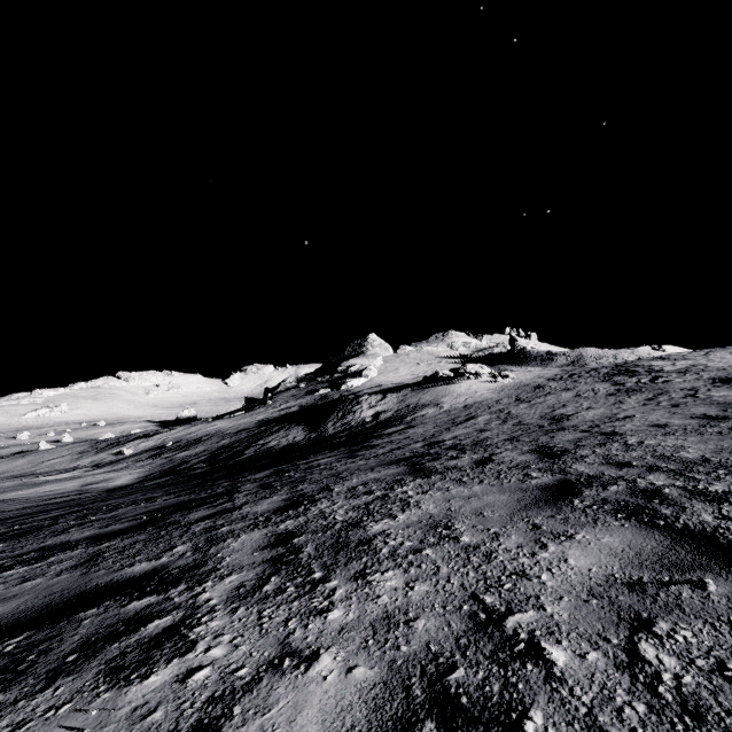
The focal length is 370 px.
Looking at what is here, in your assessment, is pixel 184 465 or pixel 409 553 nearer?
pixel 409 553

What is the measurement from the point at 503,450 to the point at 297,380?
6550cm

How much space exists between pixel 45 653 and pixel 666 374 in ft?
79.3

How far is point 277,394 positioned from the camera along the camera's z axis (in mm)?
64356

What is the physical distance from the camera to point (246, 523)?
4.04 metres

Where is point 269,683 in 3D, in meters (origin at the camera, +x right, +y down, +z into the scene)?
(-0.40, 1.30, 1.49)

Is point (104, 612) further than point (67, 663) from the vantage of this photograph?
Yes

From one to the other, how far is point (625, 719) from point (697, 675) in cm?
37

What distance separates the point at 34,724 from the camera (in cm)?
142

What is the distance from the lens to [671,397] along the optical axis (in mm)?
12029

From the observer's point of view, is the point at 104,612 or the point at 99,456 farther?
the point at 99,456

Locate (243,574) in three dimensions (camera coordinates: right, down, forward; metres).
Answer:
(-0.88, 1.50, 2.63)

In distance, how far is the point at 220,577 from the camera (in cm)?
262

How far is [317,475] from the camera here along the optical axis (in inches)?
285

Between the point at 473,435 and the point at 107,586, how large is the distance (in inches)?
358

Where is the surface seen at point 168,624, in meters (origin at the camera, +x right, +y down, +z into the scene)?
(-1.10, 1.45, 2.04)

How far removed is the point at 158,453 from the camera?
2938 cm

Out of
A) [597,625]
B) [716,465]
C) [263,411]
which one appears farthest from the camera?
[263,411]

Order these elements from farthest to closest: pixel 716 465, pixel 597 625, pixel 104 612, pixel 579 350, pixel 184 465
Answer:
pixel 579 350 > pixel 184 465 > pixel 716 465 > pixel 104 612 > pixel 597 625

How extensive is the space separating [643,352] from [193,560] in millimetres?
60294

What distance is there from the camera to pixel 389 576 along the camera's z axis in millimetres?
2300

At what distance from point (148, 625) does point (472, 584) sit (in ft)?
6.03

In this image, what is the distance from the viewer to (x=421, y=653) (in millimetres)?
1563
